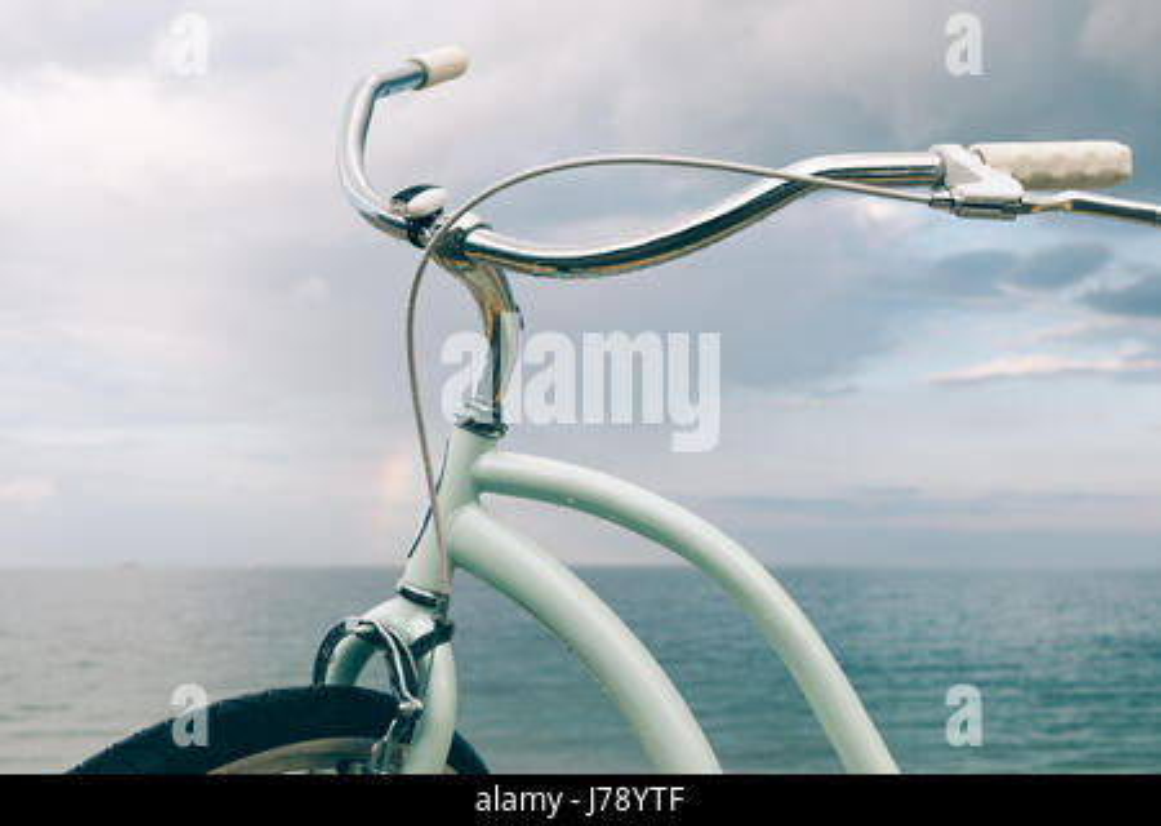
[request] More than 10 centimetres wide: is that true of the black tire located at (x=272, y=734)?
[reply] No
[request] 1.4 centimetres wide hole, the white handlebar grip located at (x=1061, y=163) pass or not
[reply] No
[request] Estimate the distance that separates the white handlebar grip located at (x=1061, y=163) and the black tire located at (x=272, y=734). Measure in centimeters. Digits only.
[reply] 68.0
